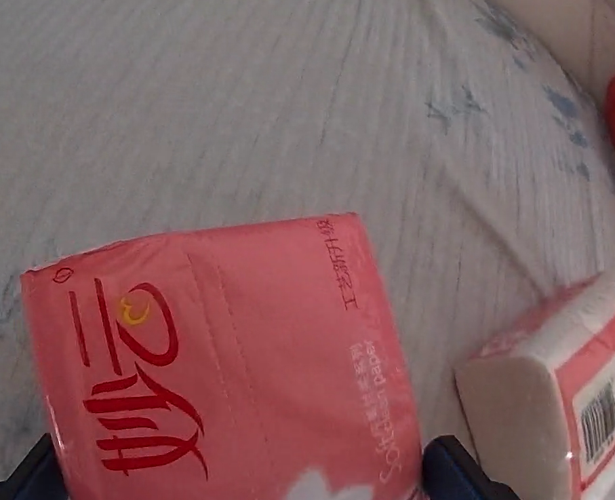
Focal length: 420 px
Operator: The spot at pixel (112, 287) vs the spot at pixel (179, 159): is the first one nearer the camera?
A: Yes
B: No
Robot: A: Yes
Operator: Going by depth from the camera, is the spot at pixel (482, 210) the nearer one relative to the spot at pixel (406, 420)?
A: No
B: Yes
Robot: A: No
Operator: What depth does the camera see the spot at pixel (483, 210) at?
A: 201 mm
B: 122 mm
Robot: A: 201 mm
